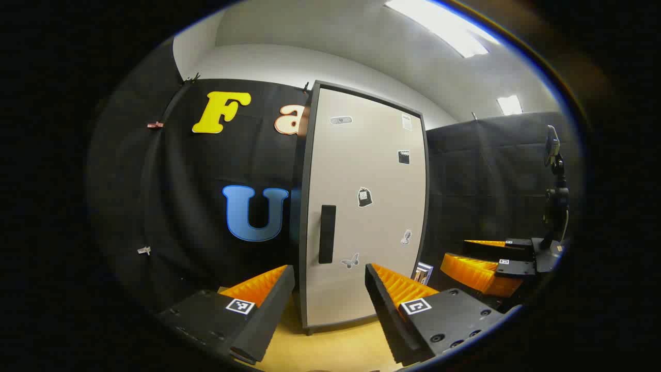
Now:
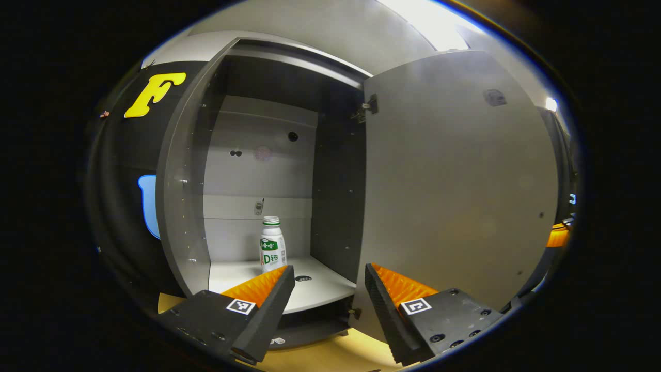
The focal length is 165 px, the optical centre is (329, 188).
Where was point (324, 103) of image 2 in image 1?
hidden
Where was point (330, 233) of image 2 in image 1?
hidden
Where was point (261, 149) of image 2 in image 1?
hidden
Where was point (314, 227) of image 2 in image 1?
hidden
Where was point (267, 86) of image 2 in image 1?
hidden
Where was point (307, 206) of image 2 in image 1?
hidden
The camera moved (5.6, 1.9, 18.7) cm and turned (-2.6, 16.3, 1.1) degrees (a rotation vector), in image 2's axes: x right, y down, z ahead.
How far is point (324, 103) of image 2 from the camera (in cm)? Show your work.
Match in image 1: hidden, so can't triangulate
Estimated depth ≈ 48.9 cm
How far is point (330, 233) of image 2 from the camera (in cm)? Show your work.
Match in image 1: hidden, so can't triangulate
Estimated depth ≈ 46.2 cm
